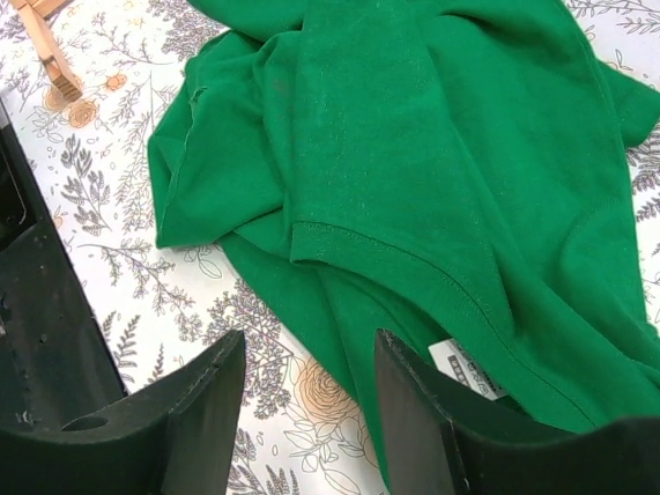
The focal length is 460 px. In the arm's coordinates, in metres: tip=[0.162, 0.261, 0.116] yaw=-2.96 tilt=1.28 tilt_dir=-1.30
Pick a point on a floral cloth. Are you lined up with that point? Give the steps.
Floral cloth: pixel (306, 492)
Where the gripper would land, going straight down: (356, 383)
Gap right in the picture ≈ -0.032 m
Gap up in the picture ≈ -0.049 m
Picture right, in the arm's axes = (cos(yaw), sin(yaw)) = (cos(-2.96), sin(-2.96)) = (-0.984, -0.181)
Picture up, in the arm's axes = (-sin(yaw), cos(yaw)) = (0.181, -0.984)
Move = gap right · picture right + gap up · picture up = -0.032 · (-0.984, -0.181) + (-0.049) · (0.181, -0.984) = (0.023, 0.054) m
Target = tip + move = (0.162, 0.261) + (0.023, 0.054) = (0.185, 0.315) m
Distance to move = √(0.023² + 0.054²) = 0.059 m
Lined up (within 0.02 m)? 0.059 ≥ 0.02, so no
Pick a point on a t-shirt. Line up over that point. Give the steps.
T-shirt: pixel (403, 167)
Where the gripper would land, going straight down: (356, 383)
Gap right in the picture ≈ 0.032 m
Gap up in the picture ≈ 0.099 m
Picture right, in the arm's axes = (cos(yaw), sin(yaw)) = (cos(-2.96), sin(-2.96)) = (-0.984, -0.181)
Picture up, in the arm's axes = (-sin(yaw), cos(yaw)) = (0.181, -0.984)
Move = gap right · picture right + gap up · picture up = 0.032 · (-0.984, -0.181) + 0.099 · (0.181, -0.984) = (-0.014, -0.103) m
Target = tip + move = (0.162, 0.261) + (-0.014, -0.103) = (0.148, 0.158) m
Distance to move = √((-0.014)² + (-0.103)²) = 0.104 m
Lined up before moving (within 0.02 m)? 0.104 ≥ 0.02, so no
